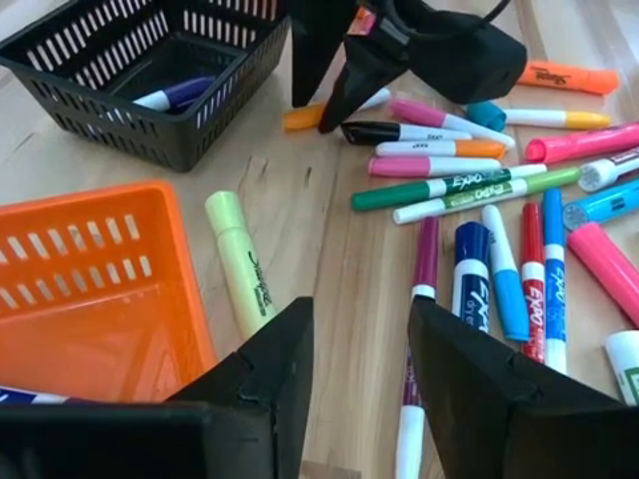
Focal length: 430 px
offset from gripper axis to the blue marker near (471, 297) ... right 6.0 cm, down 3.9 cm
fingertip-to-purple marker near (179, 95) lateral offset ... left 10.3 cm
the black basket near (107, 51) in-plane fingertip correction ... left 15.1 cm, up 7.8 cm
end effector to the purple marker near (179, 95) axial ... 18.9 cm
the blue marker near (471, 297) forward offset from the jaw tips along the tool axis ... 8.8 cm
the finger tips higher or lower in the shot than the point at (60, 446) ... higher
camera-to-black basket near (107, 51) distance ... 27.5 cm
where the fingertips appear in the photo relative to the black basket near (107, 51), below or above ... below
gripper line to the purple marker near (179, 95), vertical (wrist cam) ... up 5.1 cm
